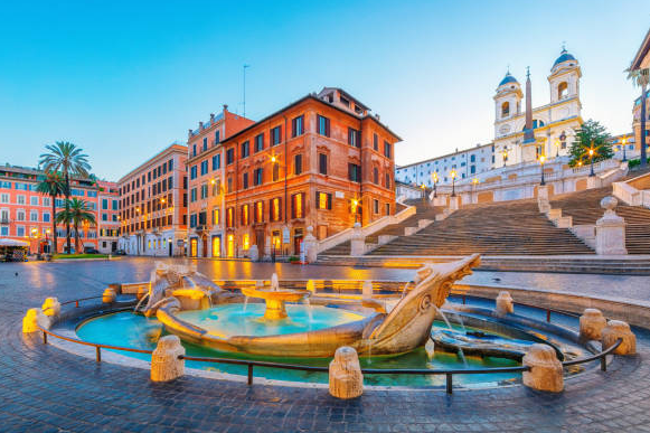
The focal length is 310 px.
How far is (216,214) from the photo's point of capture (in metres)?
39.1

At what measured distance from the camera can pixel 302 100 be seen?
2885 cm

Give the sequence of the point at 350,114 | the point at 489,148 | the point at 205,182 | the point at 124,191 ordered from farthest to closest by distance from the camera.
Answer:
the point at 489,148 → the point at 124,191 → the point at 205,182 → the point at 350,114

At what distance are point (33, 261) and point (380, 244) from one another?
4058 centimetres

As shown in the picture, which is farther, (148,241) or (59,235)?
(59,235)

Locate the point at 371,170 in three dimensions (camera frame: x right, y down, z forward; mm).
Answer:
(5029, -4908, 33171)

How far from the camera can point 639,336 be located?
210 inches

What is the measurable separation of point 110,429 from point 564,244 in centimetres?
2049

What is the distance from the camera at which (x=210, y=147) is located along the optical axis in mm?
41304

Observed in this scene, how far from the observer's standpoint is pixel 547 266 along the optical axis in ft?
44.5

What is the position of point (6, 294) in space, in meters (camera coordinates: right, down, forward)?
(-10.36, 2.54, 10.33)

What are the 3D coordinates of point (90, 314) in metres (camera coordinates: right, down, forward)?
(-5.90, 2.47, 7.96)

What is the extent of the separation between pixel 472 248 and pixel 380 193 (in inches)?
659

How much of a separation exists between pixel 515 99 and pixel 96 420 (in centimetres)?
8394

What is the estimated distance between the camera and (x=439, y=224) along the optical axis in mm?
27127

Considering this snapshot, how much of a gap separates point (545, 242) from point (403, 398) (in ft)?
60.5

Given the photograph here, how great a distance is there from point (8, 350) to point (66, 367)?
1513 millimetres

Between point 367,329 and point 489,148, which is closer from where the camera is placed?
point 367,329

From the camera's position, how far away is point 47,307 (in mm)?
6667

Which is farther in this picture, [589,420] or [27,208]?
[27,208]

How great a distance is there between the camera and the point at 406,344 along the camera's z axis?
5.25m

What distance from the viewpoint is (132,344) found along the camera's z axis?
622 cm

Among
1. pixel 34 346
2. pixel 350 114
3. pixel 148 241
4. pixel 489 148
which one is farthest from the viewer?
pixel 489 148
